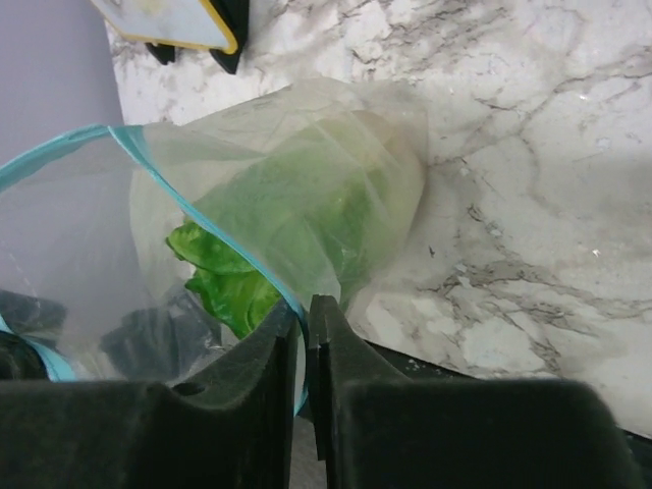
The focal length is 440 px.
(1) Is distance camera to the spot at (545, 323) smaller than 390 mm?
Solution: yes
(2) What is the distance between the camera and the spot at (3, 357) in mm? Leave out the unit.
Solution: 185
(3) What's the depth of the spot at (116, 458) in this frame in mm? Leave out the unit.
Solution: 30
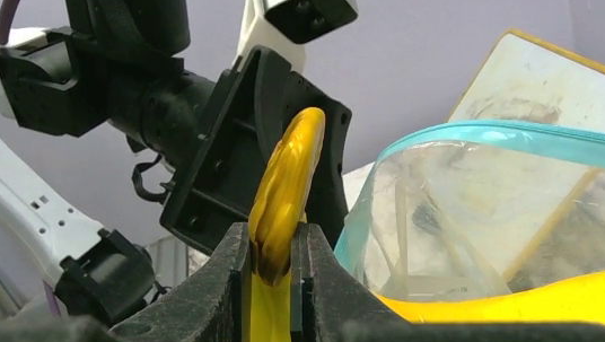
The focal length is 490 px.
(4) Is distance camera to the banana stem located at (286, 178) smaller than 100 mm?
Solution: no
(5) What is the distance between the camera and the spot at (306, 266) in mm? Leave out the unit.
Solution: 106
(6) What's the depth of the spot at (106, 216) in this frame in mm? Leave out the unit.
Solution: 763
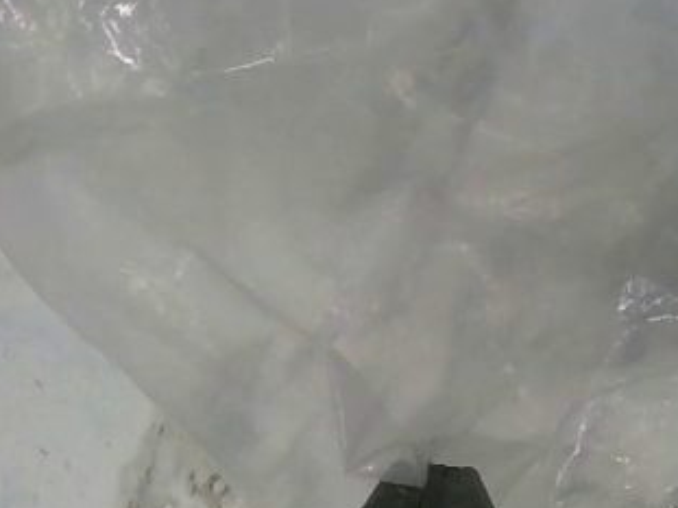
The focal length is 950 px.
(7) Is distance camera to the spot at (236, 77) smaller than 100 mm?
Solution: no
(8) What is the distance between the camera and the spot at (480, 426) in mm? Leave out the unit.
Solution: 237
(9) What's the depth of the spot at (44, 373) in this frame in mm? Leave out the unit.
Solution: 272
